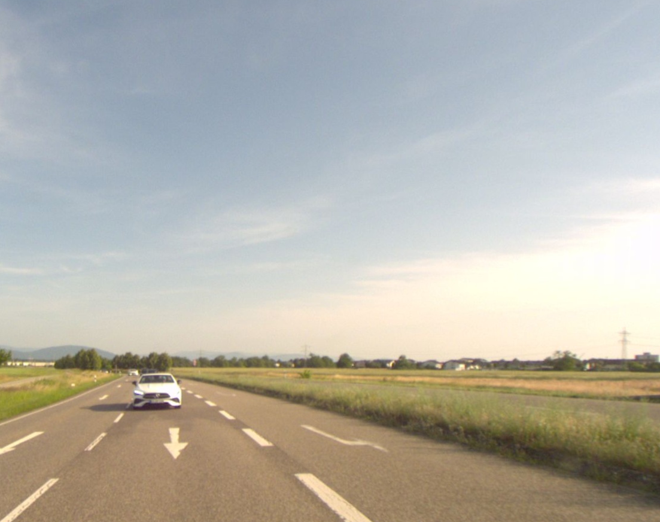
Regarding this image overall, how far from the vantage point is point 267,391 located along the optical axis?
2974cm

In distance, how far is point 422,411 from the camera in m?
13.7

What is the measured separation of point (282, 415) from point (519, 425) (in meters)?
8.93

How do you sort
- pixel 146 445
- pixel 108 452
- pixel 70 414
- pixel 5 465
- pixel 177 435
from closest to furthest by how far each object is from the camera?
pixel 5 465
pixel 108 452
pixel 146 445
pixel 177 435
pixel 70 414

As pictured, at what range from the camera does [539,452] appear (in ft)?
30.2

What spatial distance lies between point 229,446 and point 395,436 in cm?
377

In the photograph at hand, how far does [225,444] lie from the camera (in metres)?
11.0

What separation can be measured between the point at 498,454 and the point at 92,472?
22.2 feet

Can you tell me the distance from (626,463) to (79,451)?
29.4ft

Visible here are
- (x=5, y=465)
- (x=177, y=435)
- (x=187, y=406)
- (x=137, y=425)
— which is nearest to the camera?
(x=5, y=465)

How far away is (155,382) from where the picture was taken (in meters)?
21.9

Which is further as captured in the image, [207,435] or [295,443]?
[207,435]

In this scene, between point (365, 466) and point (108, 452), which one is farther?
point (108, 452)

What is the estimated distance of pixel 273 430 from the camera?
13.5m

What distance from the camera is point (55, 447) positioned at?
1043cm

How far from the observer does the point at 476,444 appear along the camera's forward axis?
10586 millimetres

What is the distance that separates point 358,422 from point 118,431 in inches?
260

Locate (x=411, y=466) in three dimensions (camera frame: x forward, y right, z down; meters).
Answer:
(8.84, 1.25, 3.23)

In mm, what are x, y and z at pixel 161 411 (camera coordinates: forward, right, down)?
(19069, -6224, 5461)

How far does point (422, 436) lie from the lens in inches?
474

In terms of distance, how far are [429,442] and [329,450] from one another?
7.32 feet

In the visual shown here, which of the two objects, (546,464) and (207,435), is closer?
(546,464)

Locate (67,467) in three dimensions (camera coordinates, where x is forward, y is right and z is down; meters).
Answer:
(8.12, -4.41, 3.42)
